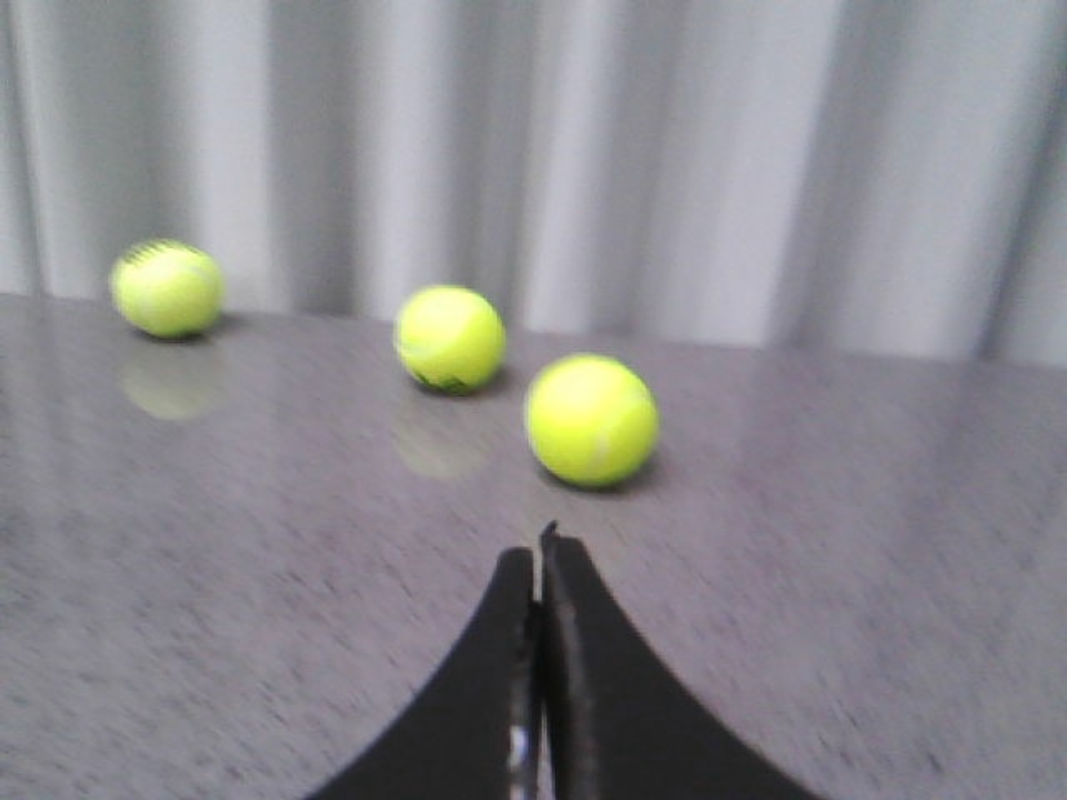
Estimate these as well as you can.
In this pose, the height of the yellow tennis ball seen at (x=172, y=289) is 2.4 in.
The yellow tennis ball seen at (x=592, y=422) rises 2.4 in from the table.
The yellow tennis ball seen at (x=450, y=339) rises 2.4 in from the table.
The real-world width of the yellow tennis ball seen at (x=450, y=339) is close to 2.8 in.
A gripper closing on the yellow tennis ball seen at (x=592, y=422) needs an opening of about 2.6 in.
